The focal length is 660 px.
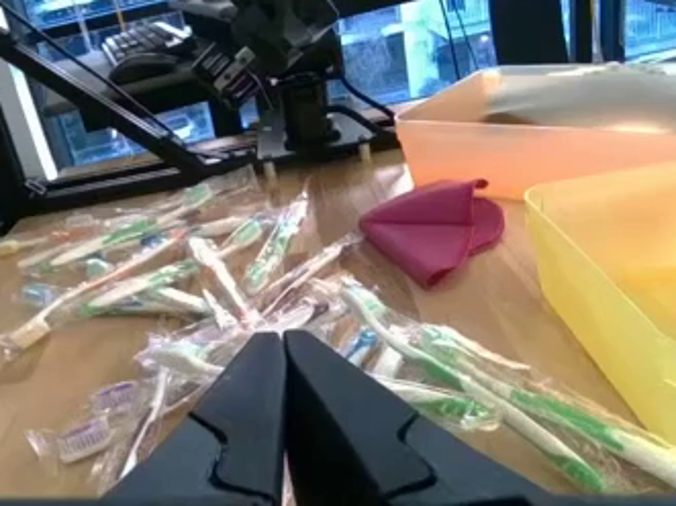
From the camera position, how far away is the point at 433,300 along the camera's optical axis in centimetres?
45.4

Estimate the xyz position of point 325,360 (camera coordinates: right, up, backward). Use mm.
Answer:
(-2, -15, -92)

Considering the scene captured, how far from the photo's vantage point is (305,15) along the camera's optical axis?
53.2 cm

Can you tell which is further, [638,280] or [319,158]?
[319,158]

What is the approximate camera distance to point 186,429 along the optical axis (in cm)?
6.9

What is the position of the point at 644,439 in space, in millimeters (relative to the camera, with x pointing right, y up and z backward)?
(128, -79, -305)

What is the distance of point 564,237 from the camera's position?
365 millimetres

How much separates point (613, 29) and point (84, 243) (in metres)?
3.513

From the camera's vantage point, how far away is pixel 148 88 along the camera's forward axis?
106.2cm

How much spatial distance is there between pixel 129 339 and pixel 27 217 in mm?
367

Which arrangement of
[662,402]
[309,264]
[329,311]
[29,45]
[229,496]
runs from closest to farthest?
[229,496] → [662,402] → [329,311] → [309,264] → [29,45]

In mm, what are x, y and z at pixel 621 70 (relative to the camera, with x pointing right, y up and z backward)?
(268, 176, -681)

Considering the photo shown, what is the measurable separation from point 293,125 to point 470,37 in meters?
3.379

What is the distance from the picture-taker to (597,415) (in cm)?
32.3

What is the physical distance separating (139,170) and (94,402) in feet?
1.441

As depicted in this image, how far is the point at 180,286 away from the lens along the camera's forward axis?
0.511 metres

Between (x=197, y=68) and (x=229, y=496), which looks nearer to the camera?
(x=229, y=496)

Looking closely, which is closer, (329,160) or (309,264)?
(309,264)

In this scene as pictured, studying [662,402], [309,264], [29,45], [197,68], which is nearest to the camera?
[662,402]

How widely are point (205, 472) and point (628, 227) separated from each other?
42.9 cm

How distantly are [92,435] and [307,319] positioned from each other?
147 millimetres

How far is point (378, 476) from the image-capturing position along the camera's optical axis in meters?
0.063

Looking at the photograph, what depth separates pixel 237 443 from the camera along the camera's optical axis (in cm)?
6.6
